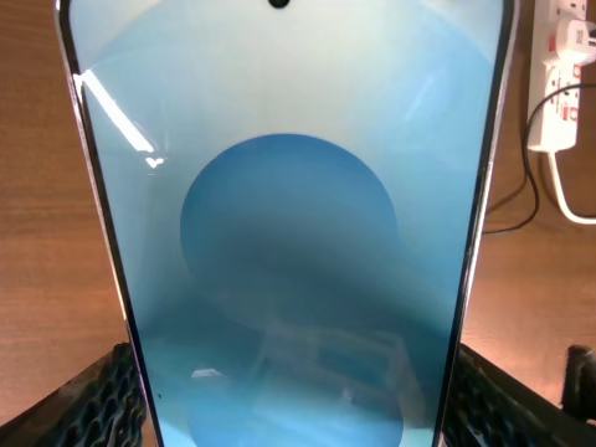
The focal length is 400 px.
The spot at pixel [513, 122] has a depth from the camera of 51.7 centimetres.
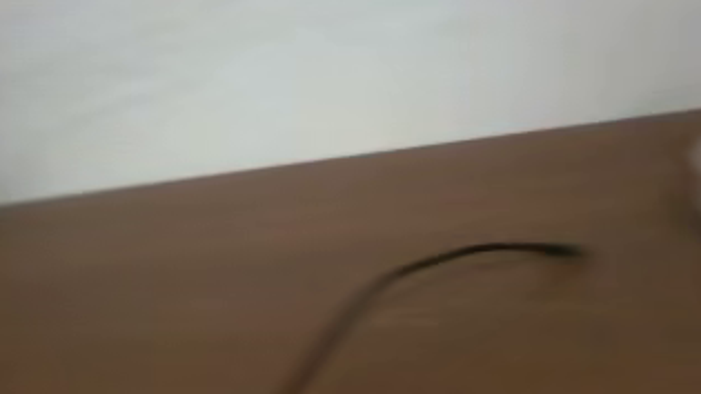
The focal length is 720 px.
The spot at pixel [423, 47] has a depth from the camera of 59.5 centimetres.
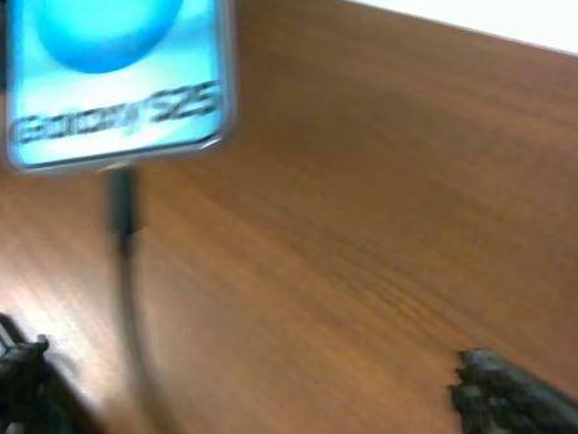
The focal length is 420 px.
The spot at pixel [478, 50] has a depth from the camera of 61.0 centimetres.
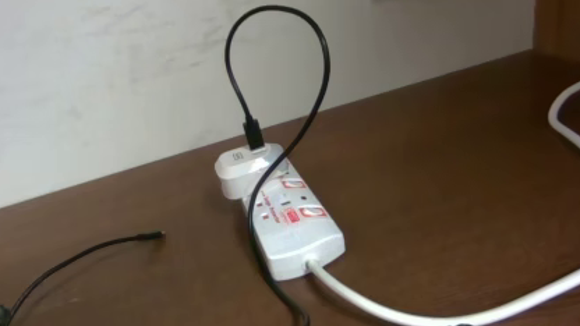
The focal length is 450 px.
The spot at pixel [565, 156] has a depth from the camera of 45.5 centimetres.
